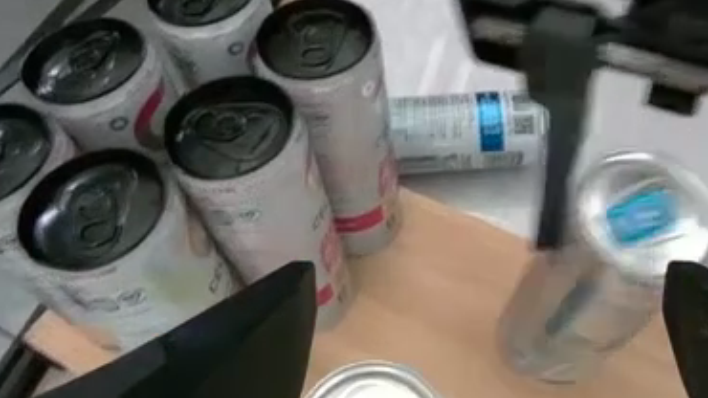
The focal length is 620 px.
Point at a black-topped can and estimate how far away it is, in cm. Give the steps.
Position in the image: (136, 274)
Edge pixels: (49, 292), (184, 205)
Size in pixels = √((184 - 49)² + (292 - 205)²) = 161 px
Actual size ≈ 5.7 cm
Distance from the camera = focal length × actual size / size in pixels = 620 × 5.7 / 161 = 22.0 cm
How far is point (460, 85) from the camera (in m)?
0.527
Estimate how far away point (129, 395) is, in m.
0.061
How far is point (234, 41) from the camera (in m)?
0.292
